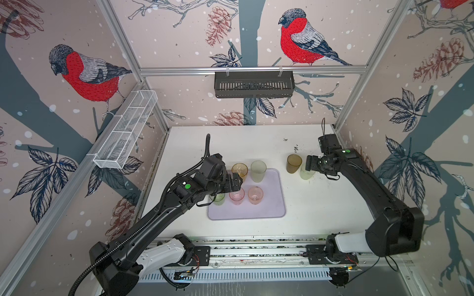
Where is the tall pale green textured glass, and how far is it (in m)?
(257, 172), 0.935 m
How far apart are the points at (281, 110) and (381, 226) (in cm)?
87.3
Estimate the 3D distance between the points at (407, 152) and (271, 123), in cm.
72.5
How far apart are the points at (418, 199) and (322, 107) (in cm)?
66.8
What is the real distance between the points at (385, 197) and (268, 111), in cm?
83.5
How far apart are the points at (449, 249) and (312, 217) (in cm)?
43.5
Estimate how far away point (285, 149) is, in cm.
111.4
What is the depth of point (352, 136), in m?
1.10
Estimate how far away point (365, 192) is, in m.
0.55
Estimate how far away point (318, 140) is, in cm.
70.2
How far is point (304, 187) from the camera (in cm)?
94.8
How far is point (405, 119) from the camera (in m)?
0.72
